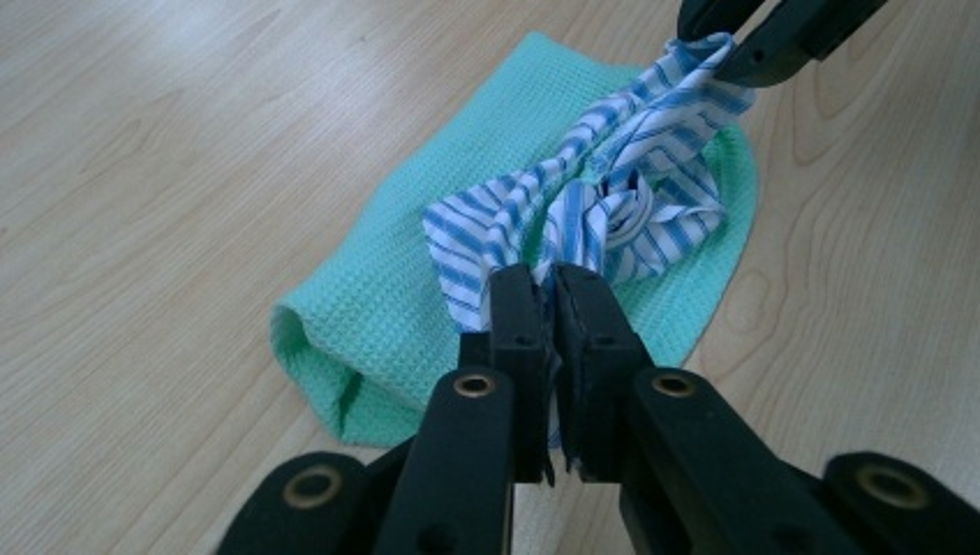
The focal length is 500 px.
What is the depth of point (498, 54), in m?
0.241
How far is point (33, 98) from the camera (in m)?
0.262
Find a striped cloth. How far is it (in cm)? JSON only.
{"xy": [611, 209], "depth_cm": 15.0}
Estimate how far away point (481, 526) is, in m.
0.049
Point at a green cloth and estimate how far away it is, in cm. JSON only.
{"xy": [366, 341], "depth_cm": 14.9}
